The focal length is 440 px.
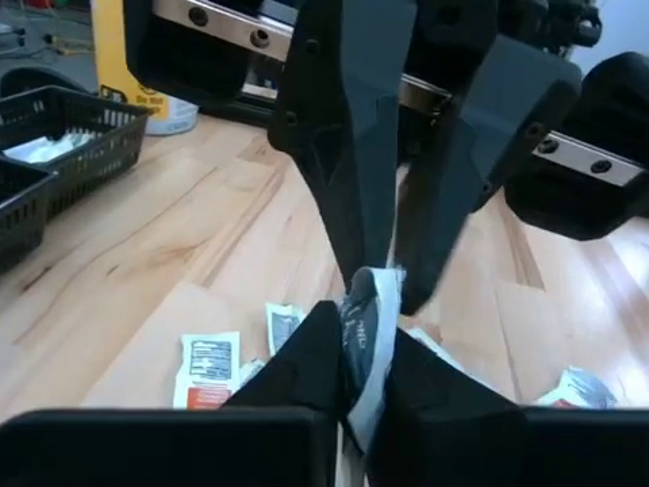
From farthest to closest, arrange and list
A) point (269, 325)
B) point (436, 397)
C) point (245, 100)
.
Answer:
point (245, 100) > point (269, 325) > point (436, 397)

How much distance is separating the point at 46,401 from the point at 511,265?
0.350 metres

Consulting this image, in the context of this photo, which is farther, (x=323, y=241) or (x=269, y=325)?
(x=323, y=241)

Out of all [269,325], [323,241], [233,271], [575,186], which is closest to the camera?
[575,186]

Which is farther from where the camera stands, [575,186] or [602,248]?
[602,248]

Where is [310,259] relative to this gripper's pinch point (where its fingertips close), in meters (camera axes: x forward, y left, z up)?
(0.228, 0.016, 0.008)

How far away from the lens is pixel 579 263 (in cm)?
40.6

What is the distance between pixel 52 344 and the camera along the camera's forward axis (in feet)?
0.743

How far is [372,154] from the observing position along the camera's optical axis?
104 mm

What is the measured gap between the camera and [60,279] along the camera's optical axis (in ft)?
0.882

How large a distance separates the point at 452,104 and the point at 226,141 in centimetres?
42.0

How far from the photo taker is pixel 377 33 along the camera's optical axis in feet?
0.357

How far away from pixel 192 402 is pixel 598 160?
0.651 feet

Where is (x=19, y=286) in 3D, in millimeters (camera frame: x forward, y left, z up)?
(258, 187, -26)

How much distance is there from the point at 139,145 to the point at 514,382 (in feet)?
1.189

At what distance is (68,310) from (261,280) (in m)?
0.121

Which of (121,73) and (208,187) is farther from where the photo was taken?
(121,73)

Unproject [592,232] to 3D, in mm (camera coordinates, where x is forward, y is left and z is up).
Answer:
(167, -100, 4)

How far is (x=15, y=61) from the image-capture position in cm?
312.7

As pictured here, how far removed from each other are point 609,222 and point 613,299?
24.6 centimetres

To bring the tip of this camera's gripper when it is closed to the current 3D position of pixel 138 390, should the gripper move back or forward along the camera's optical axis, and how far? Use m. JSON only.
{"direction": "forward", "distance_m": 0.104}

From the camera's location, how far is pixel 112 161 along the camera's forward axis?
0.365 meters

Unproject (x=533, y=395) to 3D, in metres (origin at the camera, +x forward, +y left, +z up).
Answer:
(0.260, -0.122, -0.089)

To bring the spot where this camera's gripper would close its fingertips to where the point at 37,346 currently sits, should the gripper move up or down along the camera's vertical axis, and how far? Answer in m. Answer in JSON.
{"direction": "down", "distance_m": 0.035}

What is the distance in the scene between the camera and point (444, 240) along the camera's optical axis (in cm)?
10.5

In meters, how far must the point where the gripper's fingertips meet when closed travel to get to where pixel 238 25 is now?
0.093

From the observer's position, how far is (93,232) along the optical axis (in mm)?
316
